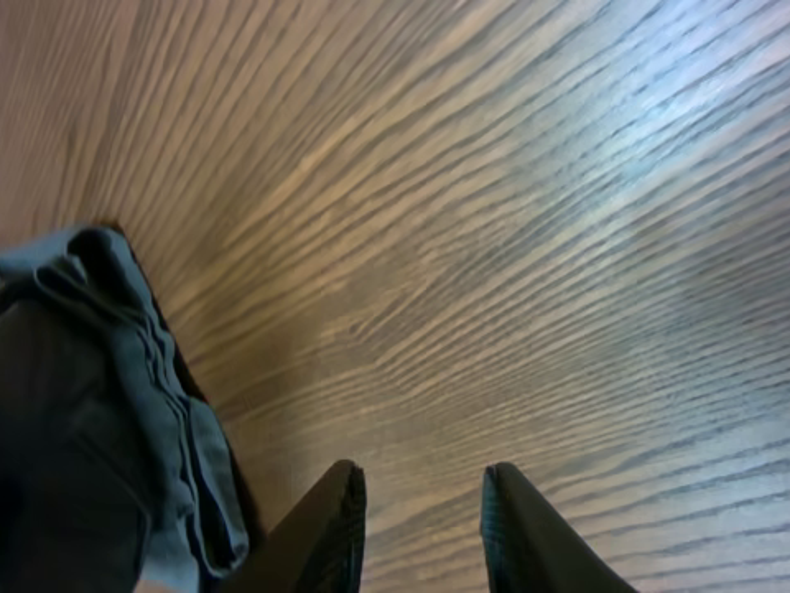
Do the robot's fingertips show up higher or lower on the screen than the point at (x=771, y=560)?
The robot's fingertips are higher in the image.

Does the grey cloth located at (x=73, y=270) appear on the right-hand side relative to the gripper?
no

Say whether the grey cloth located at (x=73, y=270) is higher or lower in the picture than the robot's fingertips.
The grey cloth located at (x=73, y=270) is higher in the picture.

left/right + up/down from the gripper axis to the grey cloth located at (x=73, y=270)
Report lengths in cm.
To center the grey cloth located at (x=73, y=270) on the tool axis, the gripper moves 22.2 cm to the left and 5.5 cm down.

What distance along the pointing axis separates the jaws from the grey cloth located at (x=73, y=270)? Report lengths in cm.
The grey cloth located at (x=73, y=270) is 23.8 cm ahead.

